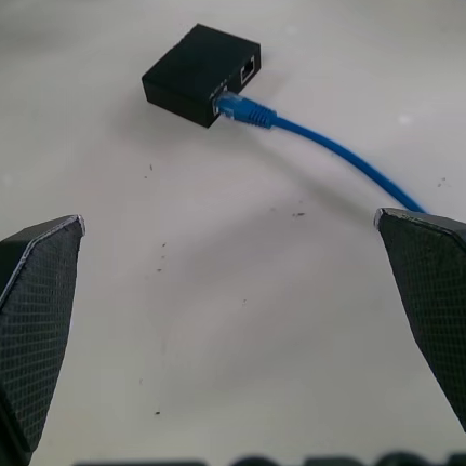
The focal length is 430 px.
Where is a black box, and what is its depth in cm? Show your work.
Pixel: (212, 62)
Endpoints: (168, 110), (234, 35)
Size in the image = √((234 - 168)² + (110 - 35)²) = 100 px
Actual size ≈ 6.0 cm
Distance = focal length · actual size / size in the image = 430 · 6.0 / 100 = 25.8 cm
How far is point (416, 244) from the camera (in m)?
0.085
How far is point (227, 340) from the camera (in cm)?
17.2
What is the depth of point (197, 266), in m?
0.194
